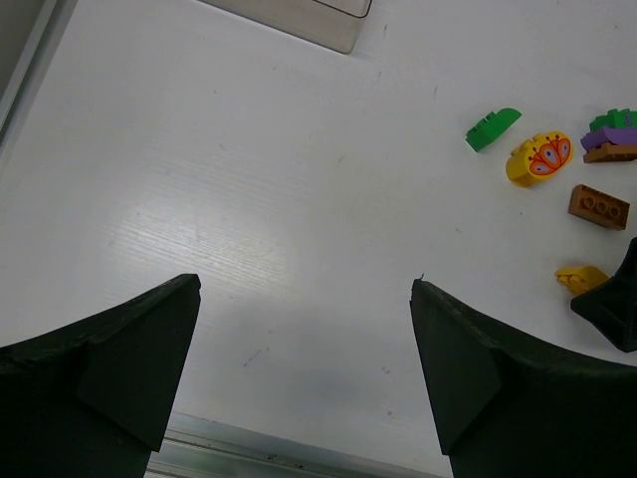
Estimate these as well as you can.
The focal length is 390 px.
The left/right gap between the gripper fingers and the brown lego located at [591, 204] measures 30.4 cm right.
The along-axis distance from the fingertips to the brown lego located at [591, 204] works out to 22.3 cm.
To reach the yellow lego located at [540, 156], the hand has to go right.
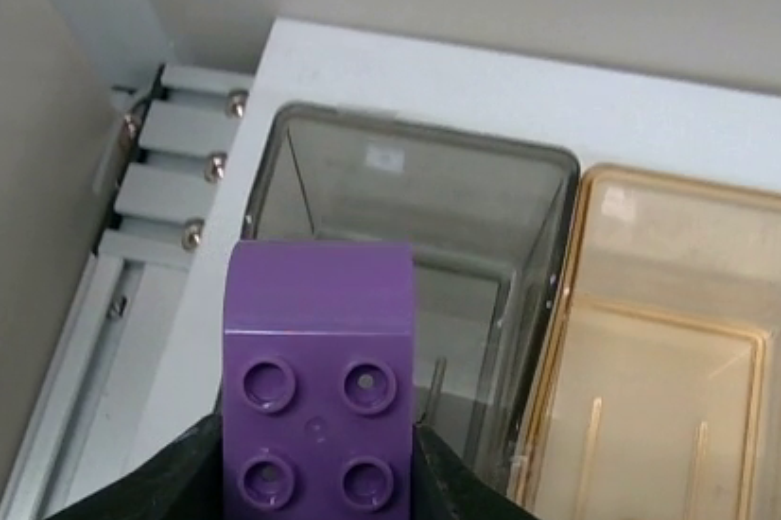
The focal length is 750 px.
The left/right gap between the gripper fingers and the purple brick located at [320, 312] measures 0.2 cm right.
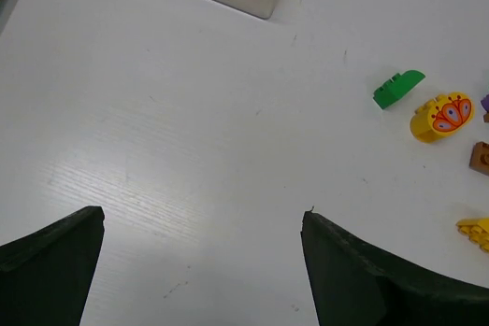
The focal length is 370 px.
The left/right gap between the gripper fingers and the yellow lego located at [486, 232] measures 29.8 cm right.
